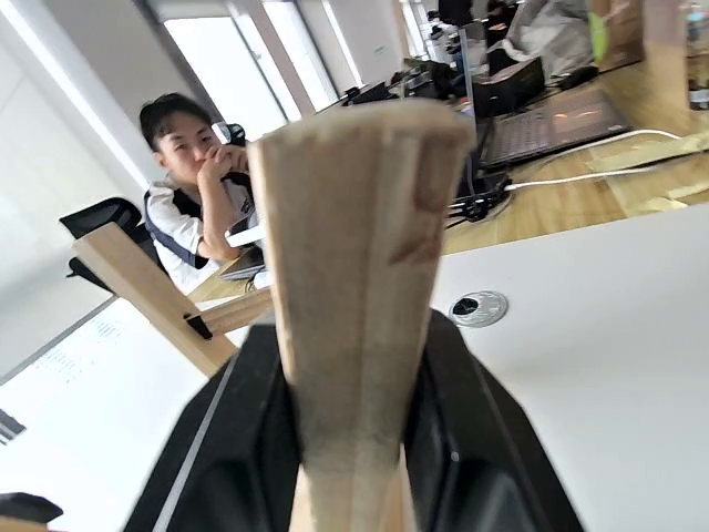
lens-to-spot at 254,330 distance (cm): 7.4
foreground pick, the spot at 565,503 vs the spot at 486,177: spot at 565,503
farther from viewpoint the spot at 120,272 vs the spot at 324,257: spot at 120,272
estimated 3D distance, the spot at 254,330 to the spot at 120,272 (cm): 29.3
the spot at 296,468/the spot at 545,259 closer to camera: spot at 296,468
